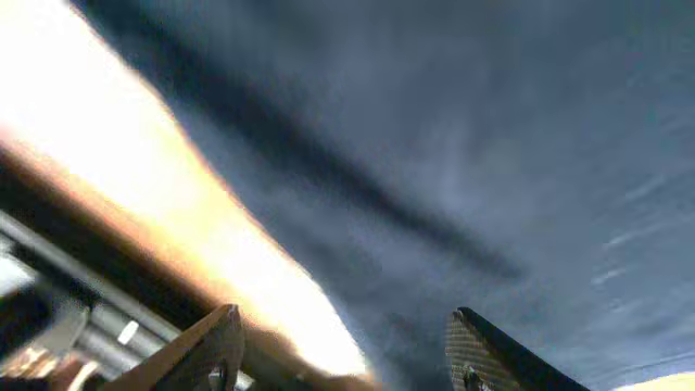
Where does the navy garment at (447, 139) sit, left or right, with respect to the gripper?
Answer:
right
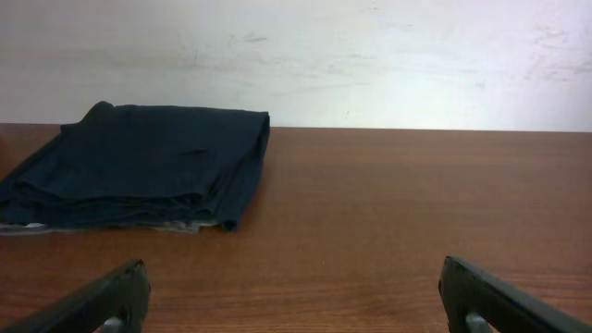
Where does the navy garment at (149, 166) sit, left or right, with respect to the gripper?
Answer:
left
